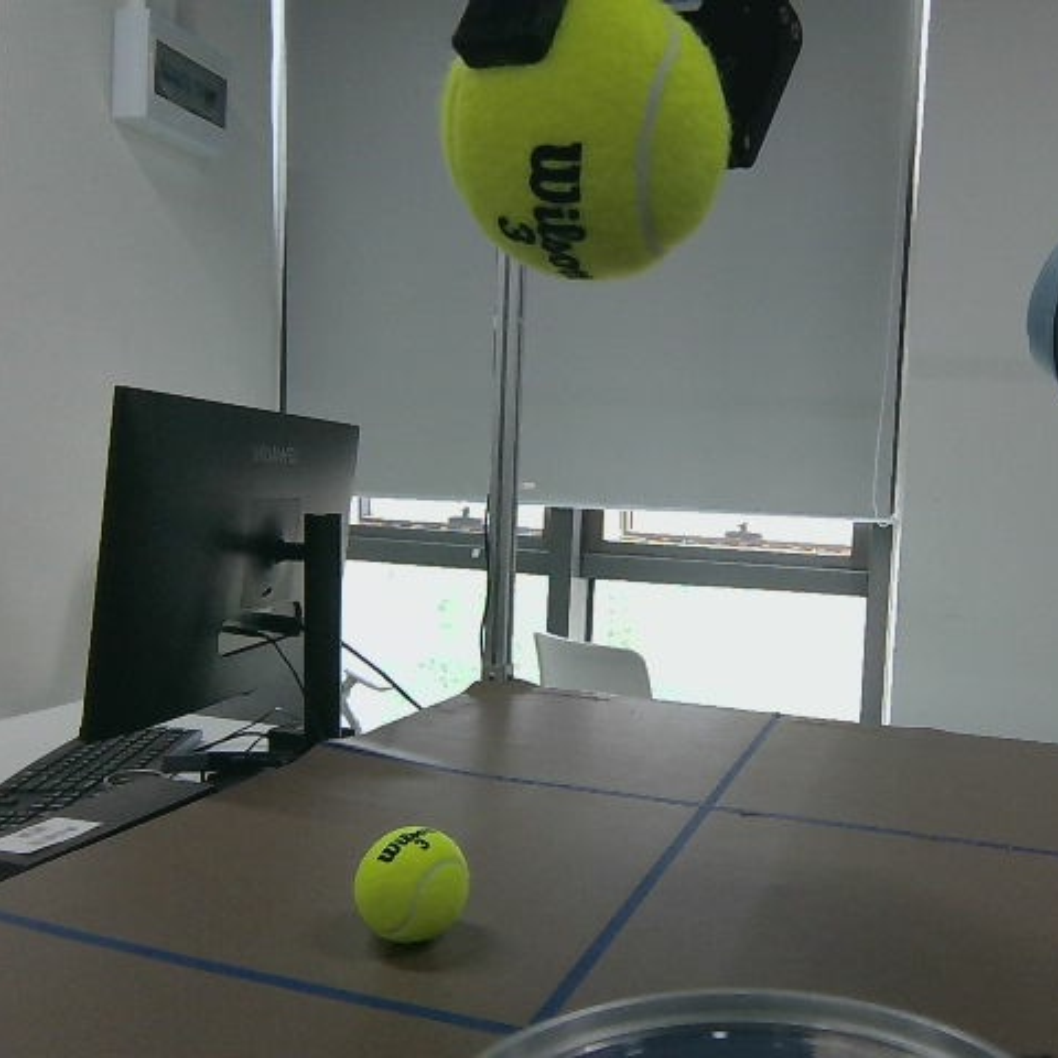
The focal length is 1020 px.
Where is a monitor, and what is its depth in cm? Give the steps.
Location: (214, 618)
Endpoints: (211, 710), (231, 407)
Size in the image = √((231 - 211)² + (710 - 407)²) = 304 px
Physical size ≈ 31.7 cm
Depth = focal length · physical size / size in the image = 1020 · 31.7 / 304 = 106.4 cm
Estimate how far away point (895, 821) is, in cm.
90.3
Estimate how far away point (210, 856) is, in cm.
73.9
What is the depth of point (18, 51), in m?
2.049
